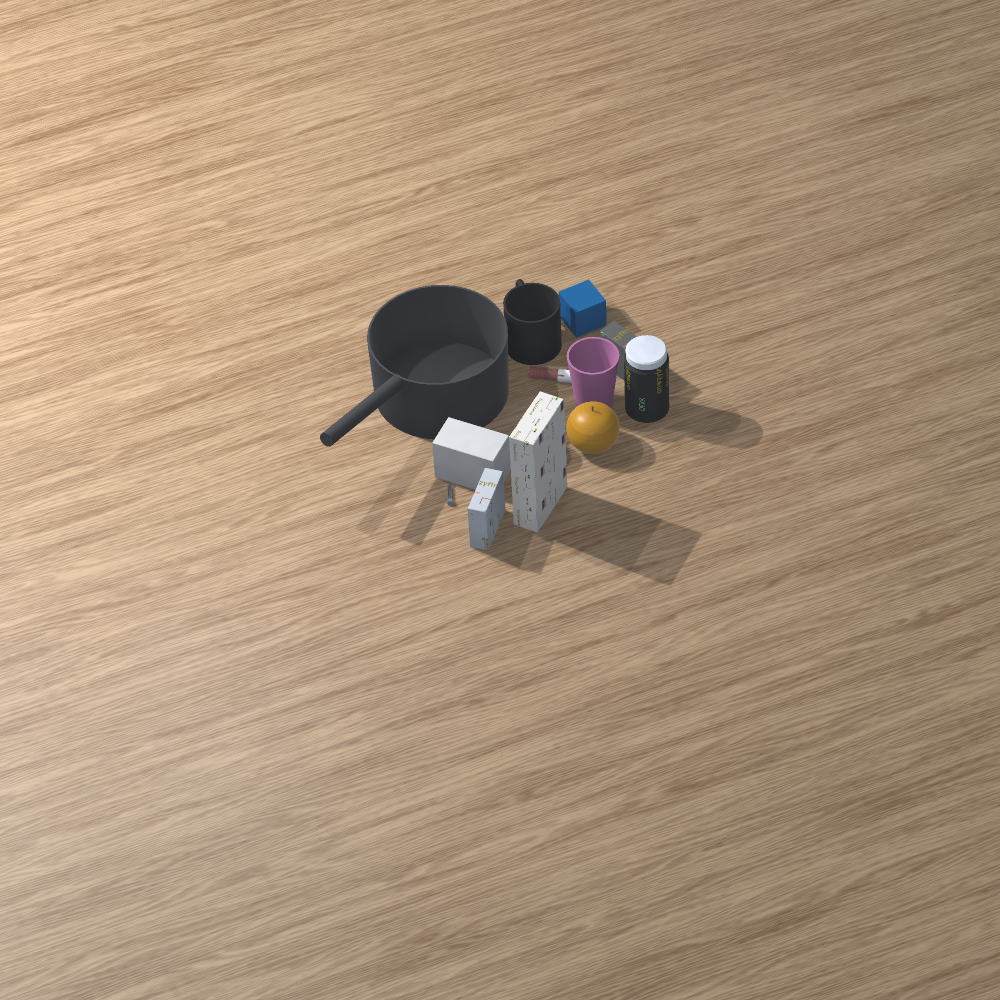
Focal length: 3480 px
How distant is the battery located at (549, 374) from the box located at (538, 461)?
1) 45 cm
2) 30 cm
2
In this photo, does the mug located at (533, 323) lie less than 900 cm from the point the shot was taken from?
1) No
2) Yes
2
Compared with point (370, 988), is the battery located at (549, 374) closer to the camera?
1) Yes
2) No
2
